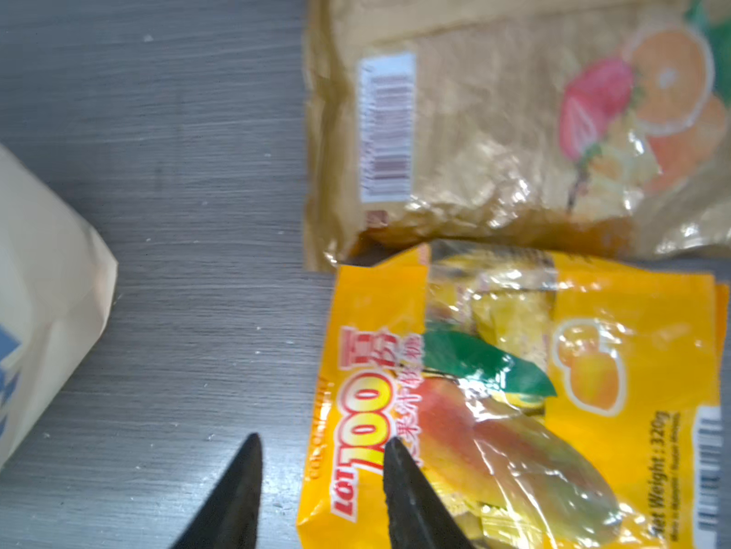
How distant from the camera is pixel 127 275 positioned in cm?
18.3

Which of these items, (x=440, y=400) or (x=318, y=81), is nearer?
(x=440, y=400)

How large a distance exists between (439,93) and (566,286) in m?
0.091

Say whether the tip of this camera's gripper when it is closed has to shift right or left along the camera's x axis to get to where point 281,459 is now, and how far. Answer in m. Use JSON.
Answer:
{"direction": "left", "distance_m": 0.039}

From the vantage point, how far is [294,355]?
18.5 centimetres

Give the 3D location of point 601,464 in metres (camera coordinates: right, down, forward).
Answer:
(0.089, 0.068, 0.130)

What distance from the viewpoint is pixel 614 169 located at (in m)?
0.144

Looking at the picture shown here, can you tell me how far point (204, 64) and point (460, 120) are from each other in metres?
0.166

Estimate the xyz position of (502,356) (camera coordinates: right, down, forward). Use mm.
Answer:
(54, 31, 132)

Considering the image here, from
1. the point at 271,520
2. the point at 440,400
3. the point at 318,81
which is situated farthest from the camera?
the point at 271,520

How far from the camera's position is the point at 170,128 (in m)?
0.186

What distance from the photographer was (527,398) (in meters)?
0.132

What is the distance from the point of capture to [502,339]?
0.133 meters

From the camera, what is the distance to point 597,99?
0.449ft

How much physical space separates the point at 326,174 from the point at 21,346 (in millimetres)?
153

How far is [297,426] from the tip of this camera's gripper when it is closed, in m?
0.103

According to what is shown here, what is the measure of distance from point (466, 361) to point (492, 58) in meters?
0.117

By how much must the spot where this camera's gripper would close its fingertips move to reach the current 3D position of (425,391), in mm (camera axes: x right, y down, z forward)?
(37, -6, 38)

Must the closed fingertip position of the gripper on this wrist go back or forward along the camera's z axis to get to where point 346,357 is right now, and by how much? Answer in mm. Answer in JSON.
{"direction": "forward", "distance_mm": 38}

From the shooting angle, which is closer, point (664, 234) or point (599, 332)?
point (599, 332)

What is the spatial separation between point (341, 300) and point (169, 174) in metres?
0.146

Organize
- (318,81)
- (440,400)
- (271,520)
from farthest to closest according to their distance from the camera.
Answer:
(271,520) → (318,81) → (440,400)

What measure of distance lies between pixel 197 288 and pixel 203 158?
0.078m

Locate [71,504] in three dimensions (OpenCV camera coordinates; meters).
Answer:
(-0.196, 0.144, 0.179)

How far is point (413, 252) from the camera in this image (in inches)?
5.42

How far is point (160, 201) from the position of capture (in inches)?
7.26
